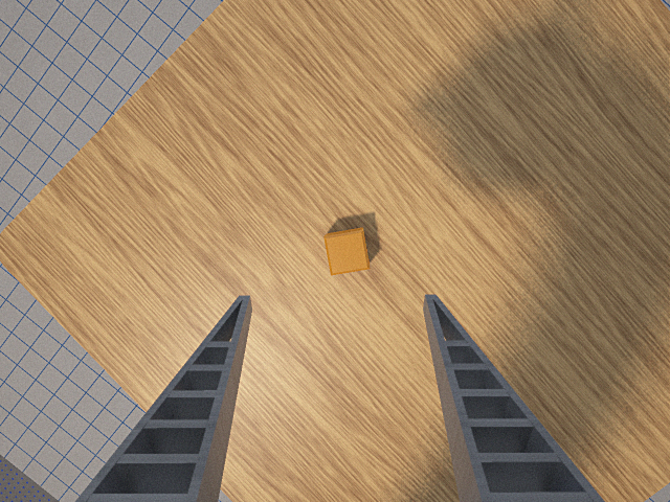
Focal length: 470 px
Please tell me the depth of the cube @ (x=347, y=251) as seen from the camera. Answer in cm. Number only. 28.8
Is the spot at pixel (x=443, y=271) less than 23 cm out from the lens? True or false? false
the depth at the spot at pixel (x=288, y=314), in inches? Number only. 12.6
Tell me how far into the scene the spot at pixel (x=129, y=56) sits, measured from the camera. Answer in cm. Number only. 30.6
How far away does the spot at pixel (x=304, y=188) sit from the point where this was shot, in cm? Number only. 31.0
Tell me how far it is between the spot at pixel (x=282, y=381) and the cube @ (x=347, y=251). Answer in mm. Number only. 107
